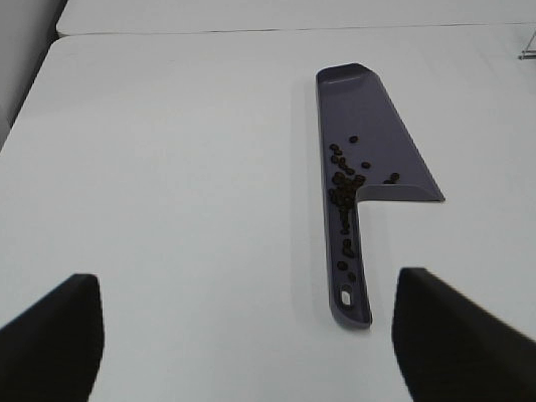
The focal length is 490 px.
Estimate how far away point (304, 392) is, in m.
0.350
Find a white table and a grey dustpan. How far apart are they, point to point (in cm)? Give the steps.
White table: at (178, 157), depth ≈ 51.2 cm
Grey dustpan: at (368, 141), depth ≈ 52.3 cm
Difference across the image ≈ 20.0 cm
Depth difference = 52.3 - 51.2 = 1.1 cm
Total distance = √(difference across the image² + depth difference²) = √(20.0² + 1.1²) = 20.0 cm
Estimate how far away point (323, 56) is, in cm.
62.6
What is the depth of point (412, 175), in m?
0.488
